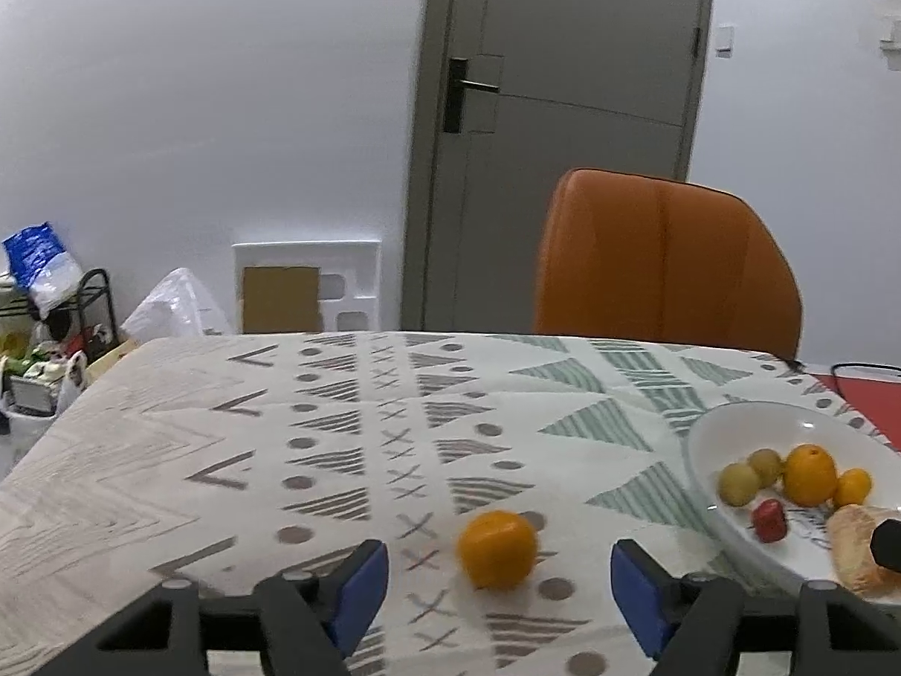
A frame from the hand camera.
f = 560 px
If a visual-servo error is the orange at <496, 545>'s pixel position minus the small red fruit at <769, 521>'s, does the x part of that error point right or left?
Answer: Left
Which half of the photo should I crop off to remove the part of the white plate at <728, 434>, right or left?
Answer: Right
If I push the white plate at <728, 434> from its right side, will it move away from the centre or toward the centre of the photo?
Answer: Toward the centre
